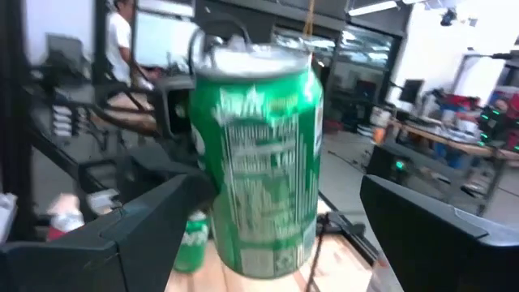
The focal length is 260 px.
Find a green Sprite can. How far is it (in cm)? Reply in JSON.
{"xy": [256, 98], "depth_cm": 11.2}
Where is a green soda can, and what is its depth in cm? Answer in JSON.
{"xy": [188, 264], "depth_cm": 49.3}
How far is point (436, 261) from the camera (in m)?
0.068
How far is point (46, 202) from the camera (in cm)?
54.7
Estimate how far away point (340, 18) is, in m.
3.421
